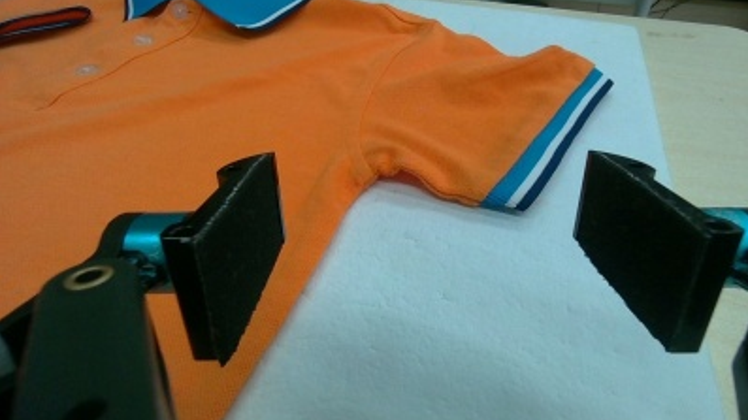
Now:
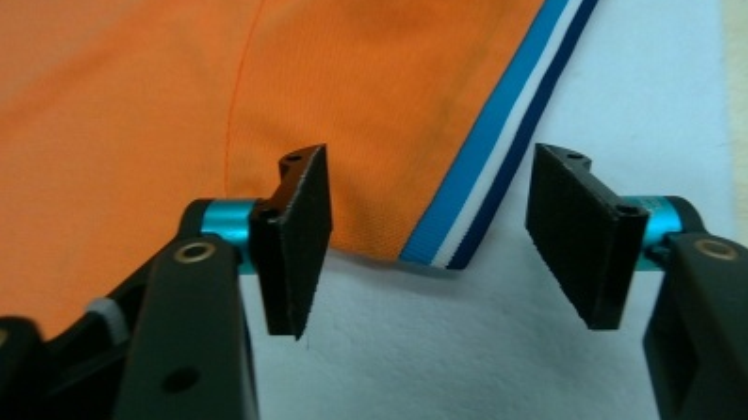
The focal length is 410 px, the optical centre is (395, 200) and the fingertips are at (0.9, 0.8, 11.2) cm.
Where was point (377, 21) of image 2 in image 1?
[462, 96]
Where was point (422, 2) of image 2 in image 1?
[491, 91]
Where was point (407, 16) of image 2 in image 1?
[481, 96]
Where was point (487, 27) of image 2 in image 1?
[530, 108]
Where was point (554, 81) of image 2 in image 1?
[571, 140]
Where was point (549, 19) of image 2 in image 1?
[567, 110]
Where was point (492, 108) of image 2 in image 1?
[538, 141]
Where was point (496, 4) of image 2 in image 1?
[536, 99]
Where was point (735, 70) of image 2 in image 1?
[671, 155]
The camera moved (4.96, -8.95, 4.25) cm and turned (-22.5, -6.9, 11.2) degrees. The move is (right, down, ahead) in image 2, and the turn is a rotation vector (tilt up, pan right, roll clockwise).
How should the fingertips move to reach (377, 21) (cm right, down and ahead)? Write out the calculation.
Match in image 1: (462, 96)
Lens distortion: small
Corrected for the turn = (462, 96) rotated by (22.5, 6.9, -11.2) degrees = (489, -132)
Disparity in y = -132 − 21 = -153 px
Pixels from centre = -132 − 200 = -332 px
Depth = (focal length × move down − pixels from centre × move ahead) ÷ disparity = (410 × (-8.95) − (-332) × 4.25) ÷ (-153) = (-3669.5 − (-1411)) ÷ (-153) = -2258.5 ÷ (-153) = 14.8 cm
Right of the camera = (x − centre x) × depth ÷ focal length = (377 − 395) × 14.8 ÷ 410 = -0.6 cm
Down from the camera = (y − centre y) × depth ÷ focal length = (21 − 200) × 14.8 ÷ 410 = -6.5 cm
Offset = (right, down, depth) − fingertips = (-0.6, -6.5, 14.8) − (0.9, 0.8, 11.2) = (-1.5, -7.3, 3.6) cm
Would closing now pinch that exact spot? no
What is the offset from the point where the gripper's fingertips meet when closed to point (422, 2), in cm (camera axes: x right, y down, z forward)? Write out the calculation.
Match in image 1: (491, 91)
Lens distortion: small
Corrected for the turn = (491, 91) rotated by (22.5, 6.9, -11.2) degrees = (526, -151)
Disparity in y = -151 − 2 = -153 px
Pixels from centre = -151 − 200 = -351 px
Depth = (focal length × move down − pixels from centre × move ahead) ÷ disparity = (410 × (-8.95) − (-351) × 4.25) ÷ (-153) = (-3669.5 − (-1491.75)) ÷ (-153) = -2177.75 ÷ (-153) = 14.2 cm
Right of the camera = (x − centre x) × depth ÷ focal length = (422 − 395) × 14.2 ÷ 410 = 0.9 cm
Down from the camera = (y − centre y) × depth ÷ focal length = (2 − 200) × 14.2 ÷ 410 = -6.9 cm
Offset = (right, down, depth) − fingertips = (0.9, -6.9, 14.2) − (0.9, 0.8, 11.2) = (0.0, -7.7, 3.0) cm
Would closing now pinch that exact spot? no
